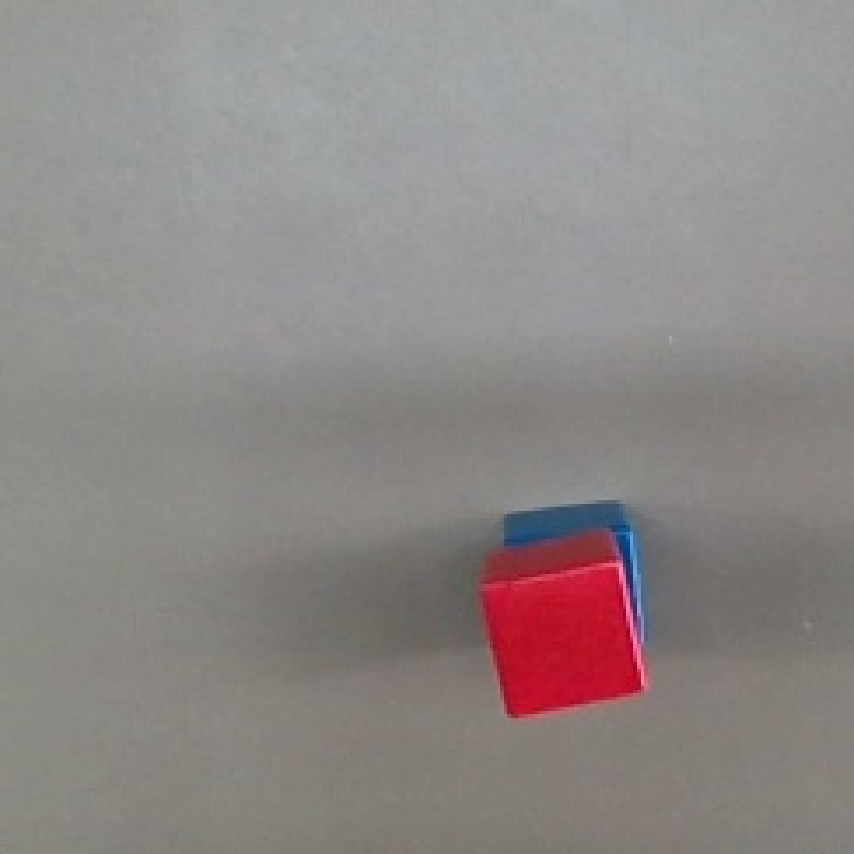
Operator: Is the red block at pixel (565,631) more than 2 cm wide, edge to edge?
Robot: Yes.
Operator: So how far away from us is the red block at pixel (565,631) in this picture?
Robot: 46.1 cm.
